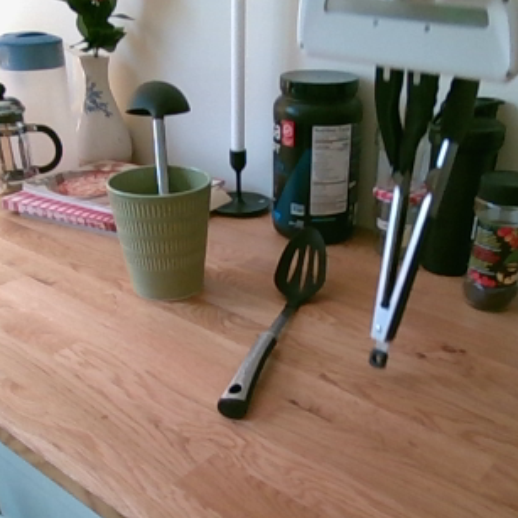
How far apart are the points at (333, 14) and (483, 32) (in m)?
0.13
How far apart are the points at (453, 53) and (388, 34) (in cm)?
5.7
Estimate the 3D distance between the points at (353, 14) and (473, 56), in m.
0.11
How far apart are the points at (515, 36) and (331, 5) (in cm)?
16.1
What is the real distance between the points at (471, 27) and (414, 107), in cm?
8.2
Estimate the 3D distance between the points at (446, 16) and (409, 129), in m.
0.10
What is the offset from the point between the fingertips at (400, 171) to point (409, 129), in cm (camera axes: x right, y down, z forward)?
0.0, -2.7, -4.1
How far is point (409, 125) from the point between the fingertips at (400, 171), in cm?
5.2
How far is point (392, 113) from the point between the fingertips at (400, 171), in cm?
6.0
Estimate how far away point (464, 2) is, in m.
0.51
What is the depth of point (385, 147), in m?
0.62
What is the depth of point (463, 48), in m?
0.53
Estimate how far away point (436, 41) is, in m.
0.54
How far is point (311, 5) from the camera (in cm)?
57.8
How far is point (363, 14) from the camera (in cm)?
56.0
